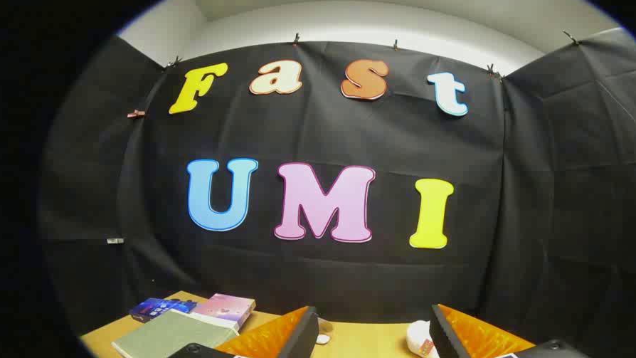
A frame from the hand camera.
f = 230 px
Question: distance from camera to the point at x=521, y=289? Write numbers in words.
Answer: five hundred thirty-four millimetres

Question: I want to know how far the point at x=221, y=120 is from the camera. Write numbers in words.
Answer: nine hundred fifty-one millimetres

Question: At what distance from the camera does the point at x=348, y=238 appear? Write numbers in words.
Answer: eight hundred thirteen millimetres

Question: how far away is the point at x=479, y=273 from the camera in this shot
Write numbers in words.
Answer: seven hundred forty-eight millimetres

